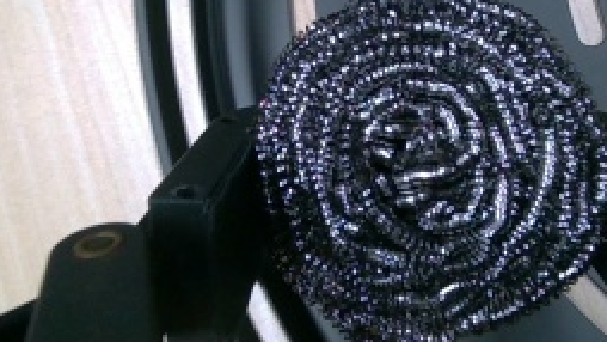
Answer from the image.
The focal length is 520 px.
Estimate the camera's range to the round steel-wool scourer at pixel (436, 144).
7.5 cm.
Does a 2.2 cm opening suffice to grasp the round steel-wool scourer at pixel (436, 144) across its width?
No.
